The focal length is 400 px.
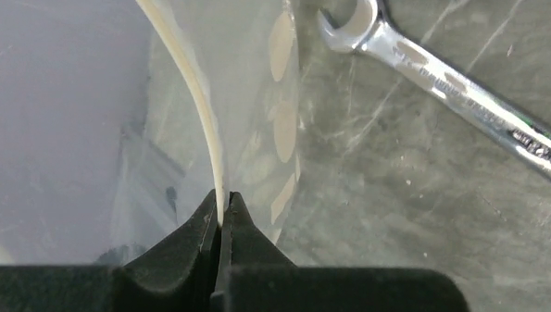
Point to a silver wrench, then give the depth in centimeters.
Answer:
[480, 113], 21.7 centimeters

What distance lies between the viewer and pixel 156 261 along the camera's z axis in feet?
0.262

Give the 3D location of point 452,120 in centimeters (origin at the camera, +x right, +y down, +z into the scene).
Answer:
(9.7, -2.0, 22.9)

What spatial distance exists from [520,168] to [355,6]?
136 millimetres

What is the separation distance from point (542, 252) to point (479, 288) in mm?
40

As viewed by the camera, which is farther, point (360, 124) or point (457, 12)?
point (360, 124)

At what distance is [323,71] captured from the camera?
29.1cm

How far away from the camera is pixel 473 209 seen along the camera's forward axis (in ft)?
0.747

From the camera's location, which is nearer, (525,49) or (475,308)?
(525,49)

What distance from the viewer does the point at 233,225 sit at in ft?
0.343

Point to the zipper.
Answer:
(197, 104)

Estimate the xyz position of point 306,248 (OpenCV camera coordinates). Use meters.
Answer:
(0.024, 0.074, 0.326)

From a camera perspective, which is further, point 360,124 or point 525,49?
point 360,124

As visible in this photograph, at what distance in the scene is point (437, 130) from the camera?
9.29 inches

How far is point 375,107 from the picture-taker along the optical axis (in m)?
0.264

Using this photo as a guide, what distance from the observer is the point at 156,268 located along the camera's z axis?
75 millimetres

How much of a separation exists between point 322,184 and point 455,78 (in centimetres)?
12.0

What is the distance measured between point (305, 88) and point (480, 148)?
0.130m

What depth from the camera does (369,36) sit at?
257mm
